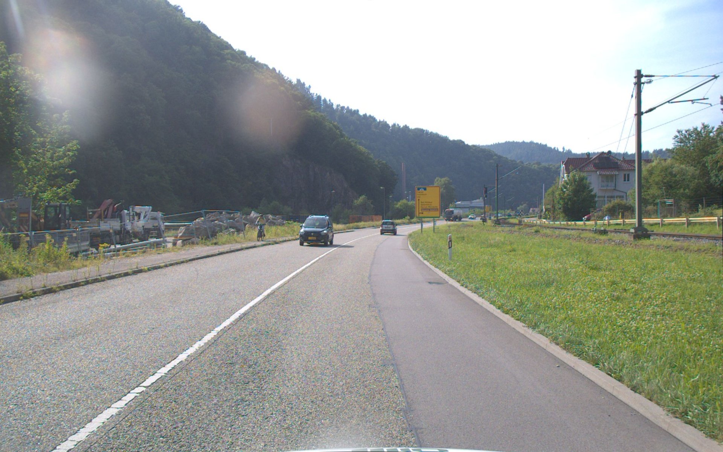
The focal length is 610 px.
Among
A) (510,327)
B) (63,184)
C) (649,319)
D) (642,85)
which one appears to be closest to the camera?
(649,319)

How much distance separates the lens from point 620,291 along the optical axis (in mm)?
11276

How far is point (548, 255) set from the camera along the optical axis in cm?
2178

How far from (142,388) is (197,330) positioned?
3031 mm

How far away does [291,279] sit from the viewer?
16.5 metres

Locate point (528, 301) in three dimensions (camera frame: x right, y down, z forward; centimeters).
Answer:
(270, 126, 1024)

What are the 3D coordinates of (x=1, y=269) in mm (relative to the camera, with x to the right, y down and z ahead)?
(-8284, 1028, 13774)

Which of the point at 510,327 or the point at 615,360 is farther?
the point at 510,327

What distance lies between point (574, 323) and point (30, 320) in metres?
7.99

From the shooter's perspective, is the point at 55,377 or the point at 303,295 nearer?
the point at 55,377

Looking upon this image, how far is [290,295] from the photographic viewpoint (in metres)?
13.0

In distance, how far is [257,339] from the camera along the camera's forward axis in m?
8.13

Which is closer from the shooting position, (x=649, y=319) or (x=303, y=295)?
(x=649, y=319)

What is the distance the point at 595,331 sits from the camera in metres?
7.44

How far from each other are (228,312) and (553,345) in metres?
5.54

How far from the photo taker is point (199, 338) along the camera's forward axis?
26.2 ft

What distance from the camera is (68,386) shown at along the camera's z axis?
18.6ft

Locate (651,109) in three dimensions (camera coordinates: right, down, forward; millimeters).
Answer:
(13370, -5053, 28596)

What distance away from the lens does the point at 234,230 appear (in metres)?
46.0

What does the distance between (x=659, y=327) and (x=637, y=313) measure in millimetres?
1473

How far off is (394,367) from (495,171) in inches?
2923

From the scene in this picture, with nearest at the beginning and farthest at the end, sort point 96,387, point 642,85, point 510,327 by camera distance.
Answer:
point 96,387, point 510,327, point 642,85

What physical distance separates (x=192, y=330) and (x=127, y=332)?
34.4 inches
